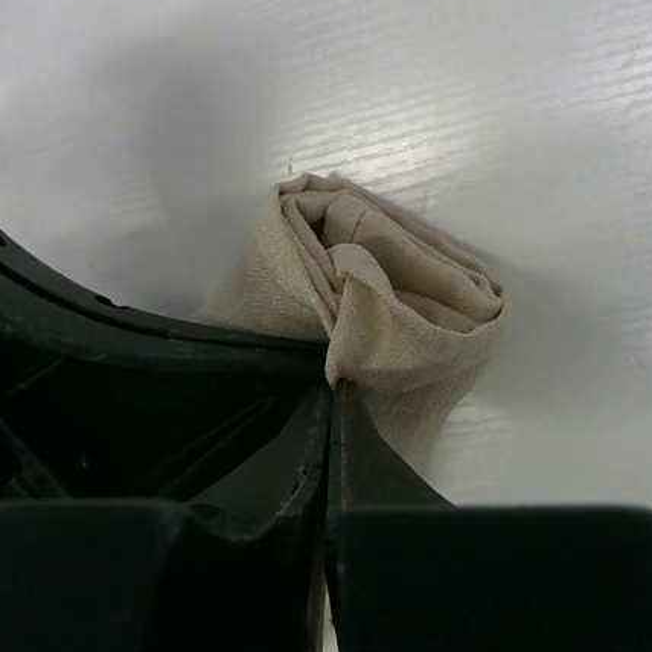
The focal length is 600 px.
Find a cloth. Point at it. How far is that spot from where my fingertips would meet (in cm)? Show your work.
Where the fingertips would meet: pixel (335, 399), depth ≈ 14.9 cm
Cloth: pixel (341, 270), depth ≈ 15.0 cm
Forward = object depth - fingertip depth = 15.0 - 14.9 = 0.1 cm
Right of the fingertips ≈ 0.2 cm
Down from the fingertips ≈ -3.2 cm
Total distance = √(forward² + right² + down²) = √(0.1² + 0.2² + (-3.2)²) = 3.2 cm
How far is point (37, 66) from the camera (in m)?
0.204
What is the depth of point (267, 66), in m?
0.176
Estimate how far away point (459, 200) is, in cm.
16.7
